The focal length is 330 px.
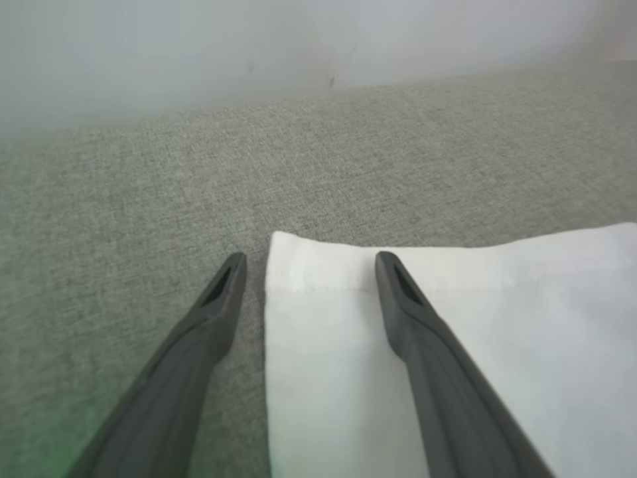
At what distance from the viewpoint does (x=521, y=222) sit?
0.137 metres

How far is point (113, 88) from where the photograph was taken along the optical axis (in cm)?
23.5

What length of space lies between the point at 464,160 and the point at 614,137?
0.444 ft

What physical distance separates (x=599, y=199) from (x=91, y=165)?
228mm

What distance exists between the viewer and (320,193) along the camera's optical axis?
12.4 cm

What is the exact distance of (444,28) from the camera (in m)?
0.342

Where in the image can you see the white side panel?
[513, 332]

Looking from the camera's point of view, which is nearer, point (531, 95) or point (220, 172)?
point (220, 172)

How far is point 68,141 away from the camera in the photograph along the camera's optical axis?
119mm

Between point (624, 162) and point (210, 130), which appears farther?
point (624, 162)

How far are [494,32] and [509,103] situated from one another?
247 mm

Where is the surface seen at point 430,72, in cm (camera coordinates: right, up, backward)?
(13.4, 20.0, -38.7)

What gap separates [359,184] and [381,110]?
0.208 feet

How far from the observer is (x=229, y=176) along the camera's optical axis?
0.122 metres

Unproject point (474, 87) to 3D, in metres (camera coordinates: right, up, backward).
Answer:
(0.103, 0.100, -0.215)

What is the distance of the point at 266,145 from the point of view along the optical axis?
13.8cm

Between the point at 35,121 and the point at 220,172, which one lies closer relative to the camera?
the point at 220,172

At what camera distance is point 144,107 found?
258mm
